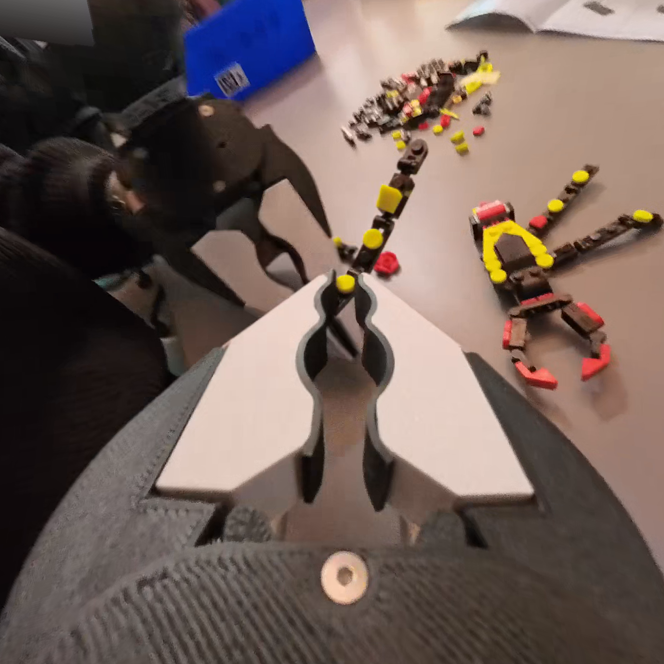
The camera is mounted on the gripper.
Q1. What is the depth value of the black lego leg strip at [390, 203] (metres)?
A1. 0.150 metres.

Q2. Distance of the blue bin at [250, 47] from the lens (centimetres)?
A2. It's roughly 52.0 centimetres from the lens.

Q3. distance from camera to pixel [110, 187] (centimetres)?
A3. 27.9 centimetres from the camera.

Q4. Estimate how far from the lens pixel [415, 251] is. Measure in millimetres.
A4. Looks like 266 millimetres.

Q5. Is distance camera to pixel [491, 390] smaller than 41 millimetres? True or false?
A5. False.

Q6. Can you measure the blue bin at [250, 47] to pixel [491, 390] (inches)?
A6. Close to 24.2 inches.

